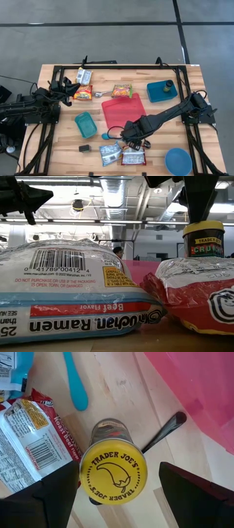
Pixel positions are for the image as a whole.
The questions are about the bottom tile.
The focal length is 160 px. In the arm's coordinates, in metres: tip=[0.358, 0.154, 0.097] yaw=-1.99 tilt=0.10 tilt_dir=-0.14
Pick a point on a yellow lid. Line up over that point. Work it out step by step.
Yellow lid: at (114, 474)
Going straight down, the gripper lands at: (120, 468)
Gap right in the picture ≈ -0.005 m
Gap up in the picture ≈ -0.004 m
Picture right, in the arm's axes = (cos(yaw), sin(yaw)) = (cos(-1.99), sin(-1.99)) = (-0.407, -0.913)
Picture up, in the arm's axes = (-sin(yaw), cos(yaw)) = (0.913, -0.407)
Move = gap right × picture right + gap up × picture up = -0.005 × (-0.407, -0.913) + (-0.004) × (0.913, -0.407) = (-0.002, 0.006) m
Target = tip + move = (0.358, 0.154) + (-0.002, 0.006) = (0.356, 0.160) m
Distance to move = √((-0.002)² + 0.006²) = 0.006 m
Lined up to begin with (within 0.02 m)? 0.006 < 0.02, so yes
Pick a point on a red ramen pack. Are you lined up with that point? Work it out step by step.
Red ramen pack: at (12, 444)
Going straight down, the gripper lands at: (120, 468)
Gap right in the picture ≈ -0.111 m
Gap up in the picture ≈ -0.001 m
Picture right, in the arm's axes = (cos(yaw), sin(yaw)) = (cos(-1.99), sin(-1.99)) = (-0.407, -0.913)
Picture up, in the arm's axes = (-sin(yaw), cos(yaw)) = (0.913, -0.407)
Move = gap right × picture right + gap up × picture up = -0.111 × (-0.407, -0.913) + (-0.001) × (0.913, -0.407) = (0.044, 0.102) m
Target = tip + move = (0.358, 0.154) + (0.044, 0.102) = (0.402, 0.256) m
Distance to move = √(0.044² + 0.102²) = 0.111 m
Lined up (within 0.02 m)? 0.111 ≥ 0.02, so no
